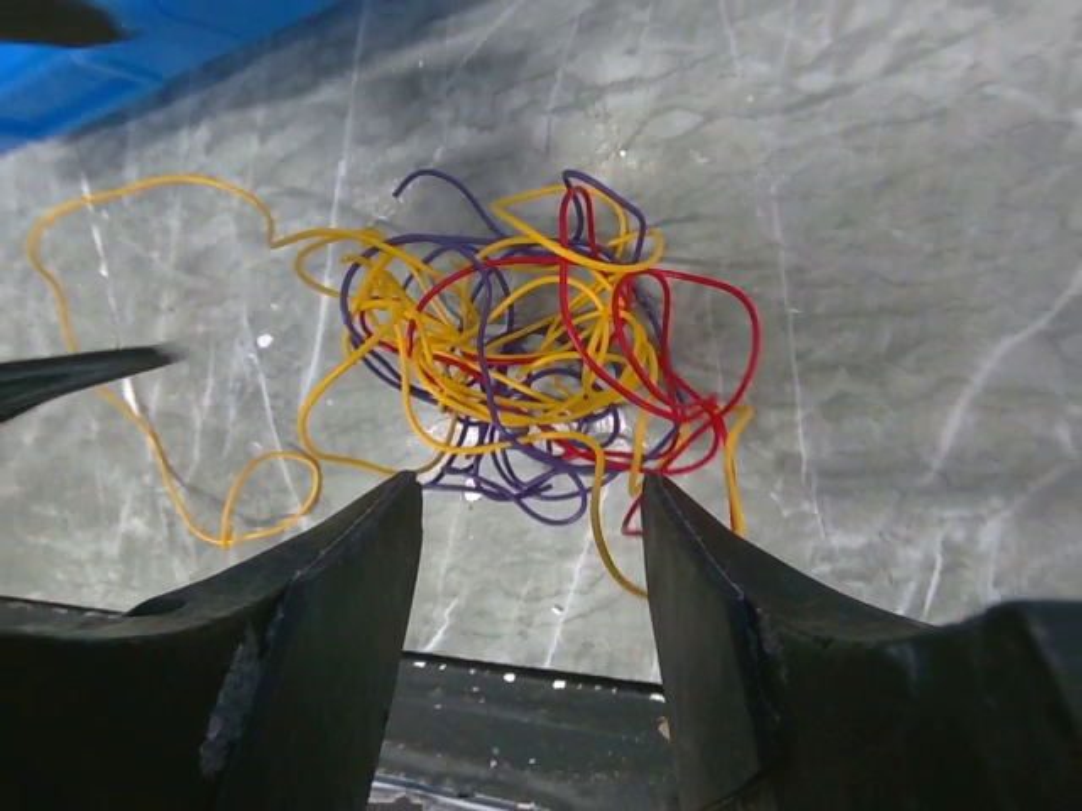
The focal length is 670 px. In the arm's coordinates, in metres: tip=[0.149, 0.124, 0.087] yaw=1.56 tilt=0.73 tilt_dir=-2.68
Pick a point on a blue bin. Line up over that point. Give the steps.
Blue bin: pixel (54, 88)
Spot straight below the gripper: (629, 407)
Error right in the picture ≈ -0.188 m
Error up in the picture ≈ 0.104 m
Picture right, in the arm's axes = (cos(yaw), sin(yaw)) = (cos(1.56), sin(1.56)) = (0.011, 1.000)
Picture up, in the arm's axes = (-sin(yaw), cos(yaw)) = (-1.000, 0.011)
Move = error right × picture right + error up × picture up = -0.188 × (0.011, 1.000) + 0.104 × (-1.000, 0.011) = (-0.106, -0.187) m
Target = tip + move = (0.149, 0.124) + (-0.106, -0.187) = (0.043, -0.063) m
Length of the move = √((-0.106)² + (-0.187)²) = 0.215 m
Lined up before moving (within 0.02 m)? 0.215 ≥ 0.02, so no
